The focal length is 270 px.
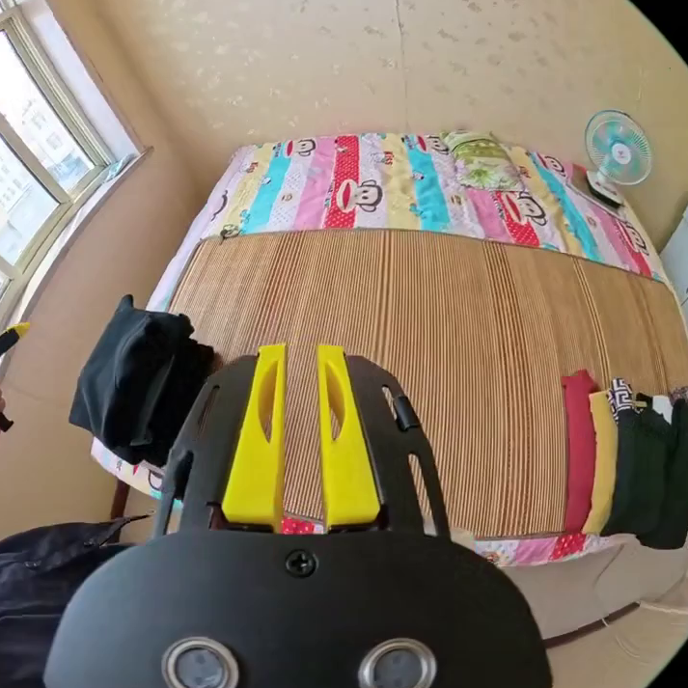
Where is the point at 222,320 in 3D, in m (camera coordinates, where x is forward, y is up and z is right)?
(0.741, 0.071, -0.361)

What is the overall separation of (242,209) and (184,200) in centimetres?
75.0

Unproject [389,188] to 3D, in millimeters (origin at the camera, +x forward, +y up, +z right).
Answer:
(952, 600, 194)

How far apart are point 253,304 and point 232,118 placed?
1235mm

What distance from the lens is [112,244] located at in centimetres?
92.4

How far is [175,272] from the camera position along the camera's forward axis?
0.875m

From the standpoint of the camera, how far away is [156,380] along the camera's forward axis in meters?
0.476

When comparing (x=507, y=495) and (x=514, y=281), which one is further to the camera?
(x=514, y=281)

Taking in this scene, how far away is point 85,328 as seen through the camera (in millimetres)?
832

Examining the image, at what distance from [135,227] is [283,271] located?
0.996 metres

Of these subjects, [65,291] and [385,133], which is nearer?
[65,291]

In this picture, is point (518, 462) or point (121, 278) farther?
point (121, 278)

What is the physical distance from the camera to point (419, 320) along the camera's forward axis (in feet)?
2.231

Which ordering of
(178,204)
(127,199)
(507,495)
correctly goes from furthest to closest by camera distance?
(178,204), (127,199), (507,495)

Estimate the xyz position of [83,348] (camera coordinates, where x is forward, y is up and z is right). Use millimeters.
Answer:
(822, -13, -1150)

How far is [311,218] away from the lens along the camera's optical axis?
90.9cm

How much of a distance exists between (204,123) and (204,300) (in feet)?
4.004

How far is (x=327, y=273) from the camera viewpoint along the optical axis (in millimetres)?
776

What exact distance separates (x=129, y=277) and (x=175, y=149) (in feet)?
2.894

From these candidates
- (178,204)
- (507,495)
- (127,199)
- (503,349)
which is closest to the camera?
(507,495)

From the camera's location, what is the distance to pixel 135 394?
1.448 ft

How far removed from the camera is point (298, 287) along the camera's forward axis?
0.765 meters

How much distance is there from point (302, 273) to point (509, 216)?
0.805 meters
